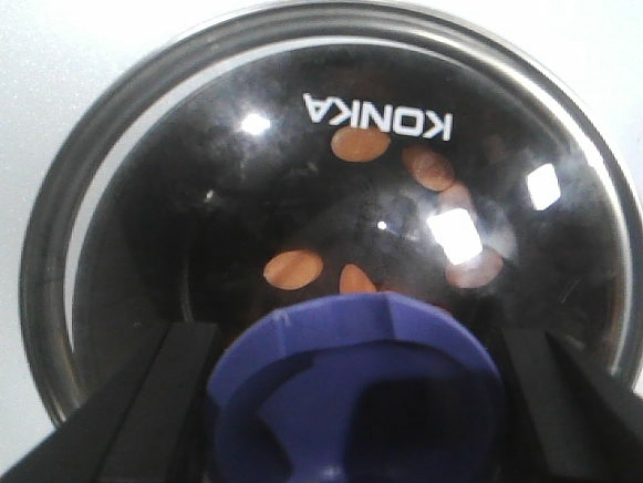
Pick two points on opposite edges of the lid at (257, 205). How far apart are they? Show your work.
Physical span ~ 18.6 cm
Endpoints: (31, 221), (627, 181)
Span in the image = sqrt((627 - 31)**2 + (221 - 181)**2) = 597 px
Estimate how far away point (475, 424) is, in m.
0.09
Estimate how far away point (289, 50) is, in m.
0.18
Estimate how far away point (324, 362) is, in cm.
9.2
